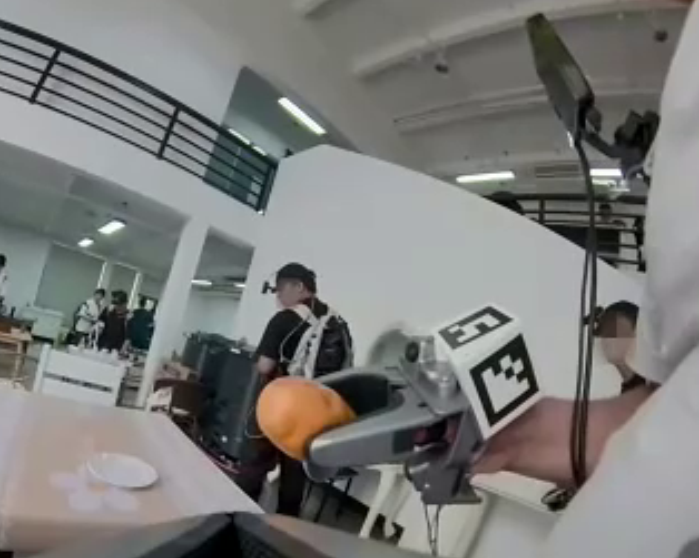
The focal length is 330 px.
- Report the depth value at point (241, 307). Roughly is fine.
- Close to 163 inches.
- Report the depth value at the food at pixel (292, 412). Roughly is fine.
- Close to 9 inches.
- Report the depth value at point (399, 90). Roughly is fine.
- Close to 254 inches.
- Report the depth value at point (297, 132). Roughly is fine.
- Close to 257 inches.
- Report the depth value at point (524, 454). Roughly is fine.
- Close to 11 inches.
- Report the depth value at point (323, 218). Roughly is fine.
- Close to 153 inches.
